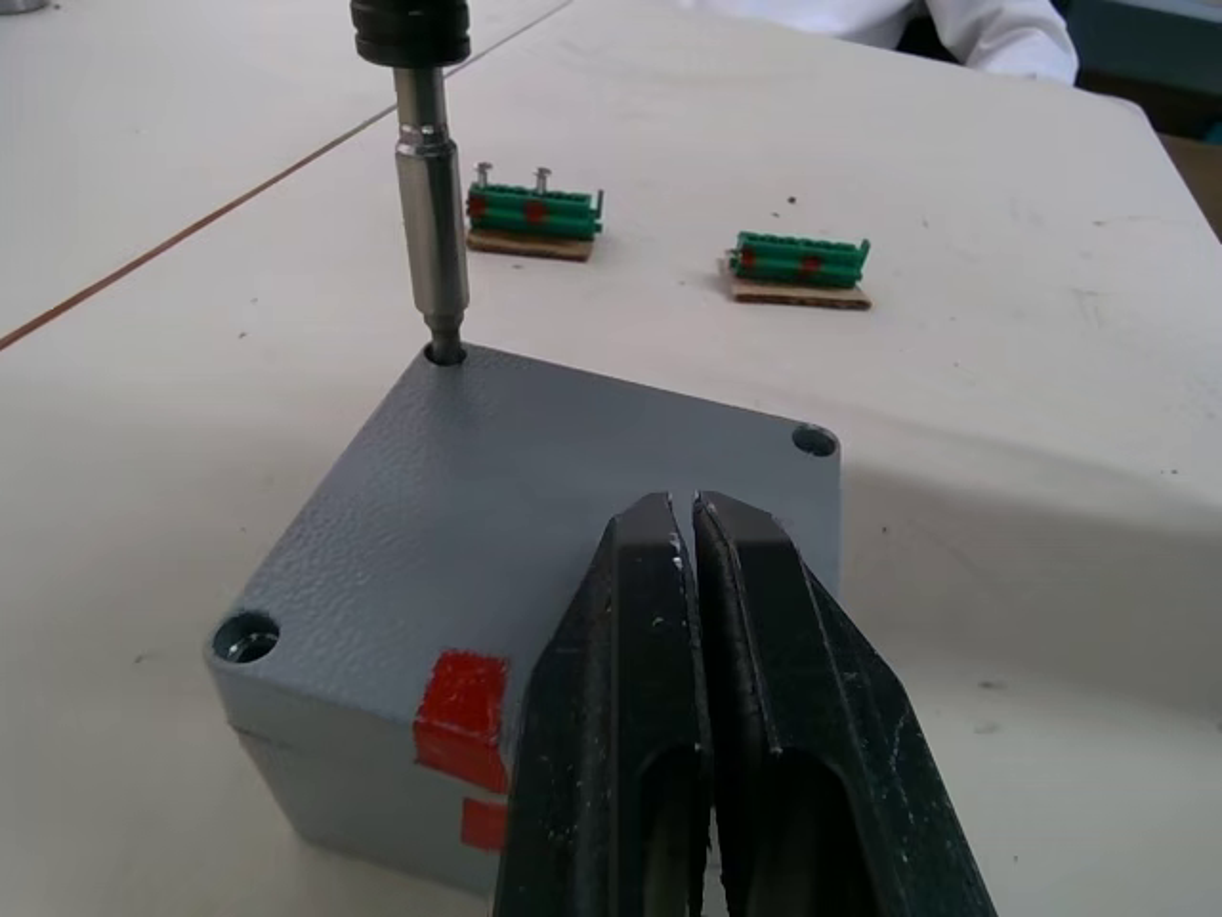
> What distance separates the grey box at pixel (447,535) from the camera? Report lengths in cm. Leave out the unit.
11
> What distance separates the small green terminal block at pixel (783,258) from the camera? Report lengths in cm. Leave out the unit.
27
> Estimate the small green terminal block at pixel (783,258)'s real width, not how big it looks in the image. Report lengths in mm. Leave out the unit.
16
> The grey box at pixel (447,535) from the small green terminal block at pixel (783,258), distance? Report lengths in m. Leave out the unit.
0.20
